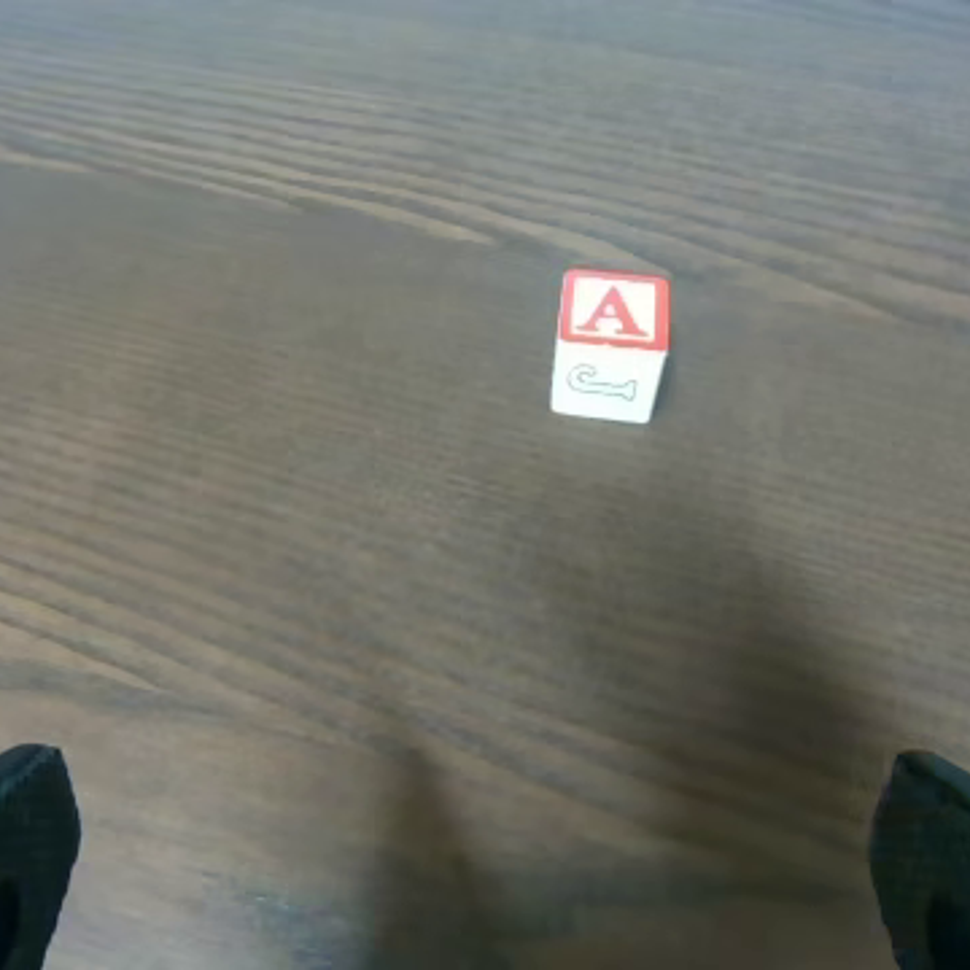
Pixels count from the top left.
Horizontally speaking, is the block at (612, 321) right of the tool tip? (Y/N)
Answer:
Y
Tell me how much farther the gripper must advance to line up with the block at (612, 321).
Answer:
Moving straight along its axis, the tool tip reaches the level of the block at (612, 321) after 0.164 m.
